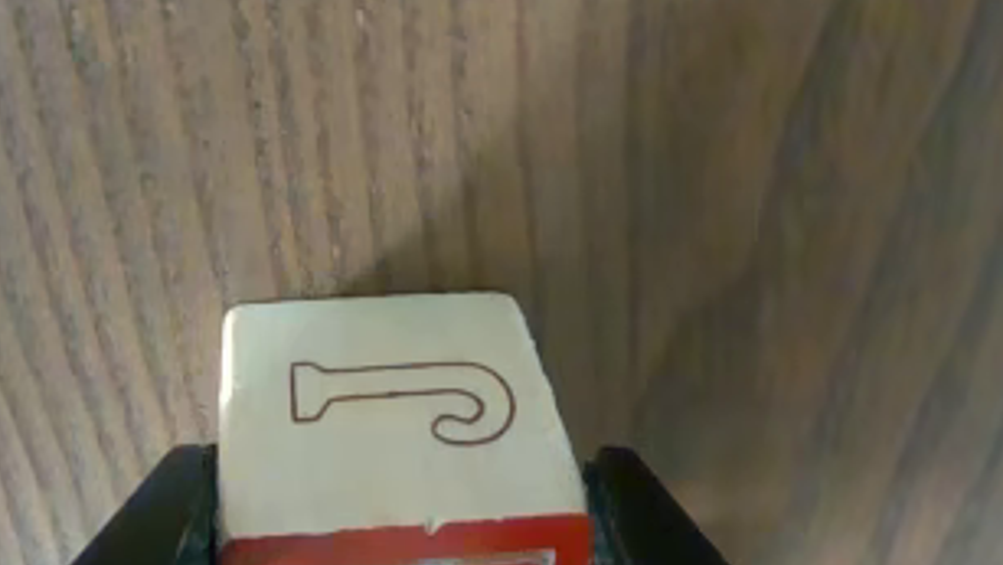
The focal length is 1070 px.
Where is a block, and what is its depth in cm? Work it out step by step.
Pixel: (403, 517)
Edge pixels: (220, 504), (583, 504)
Size in the image = 583 − 220 = 363 px
Real size ≈ 2.8 cm
Distance = focal length × real size ÷ size in the image = 1070 × 2.8 ÷ 363 = 8.3 cm
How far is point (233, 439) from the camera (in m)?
0.089
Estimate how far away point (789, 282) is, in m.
0.113
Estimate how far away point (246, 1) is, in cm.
9.0
